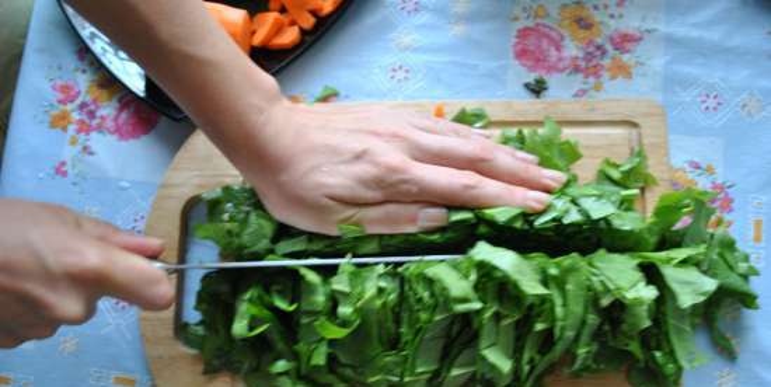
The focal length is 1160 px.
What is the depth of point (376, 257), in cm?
65.9
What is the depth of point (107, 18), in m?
0.587
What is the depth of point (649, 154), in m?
0.688
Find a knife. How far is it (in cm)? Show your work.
Pixel: (302, 262)
Edge pixels: (156, 265), (461, 257)
Span in the image = √((461 − 156)² + (265 − 257)²) = 305 px
Actual span ≈ 16.5 cm
Depth = focal length × actual span ÷ span in the image = 1160 × 16.5 ÷ 305 = 62.8 cm
